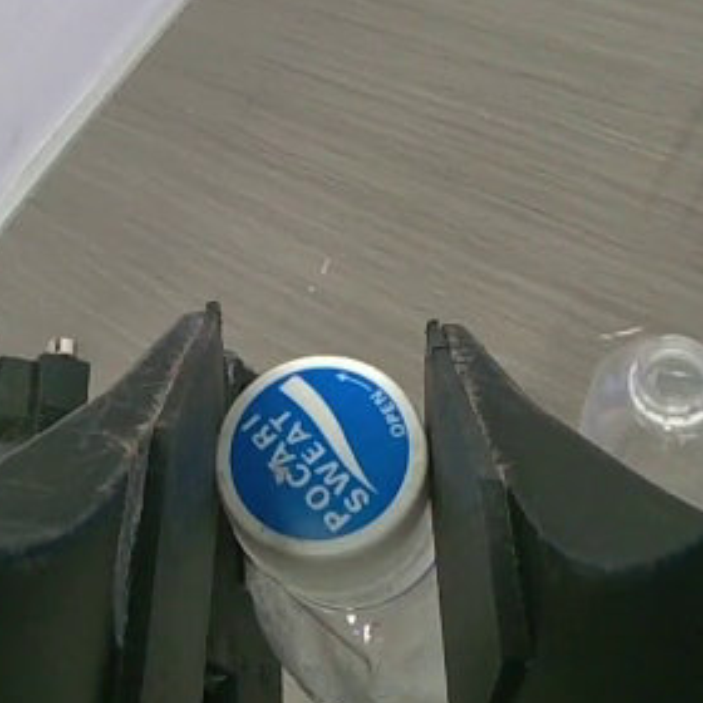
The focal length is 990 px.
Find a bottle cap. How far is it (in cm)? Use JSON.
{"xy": [325, 445], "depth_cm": 12.8}
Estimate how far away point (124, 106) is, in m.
0.746
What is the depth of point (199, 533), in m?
0.118
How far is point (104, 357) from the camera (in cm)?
63.6
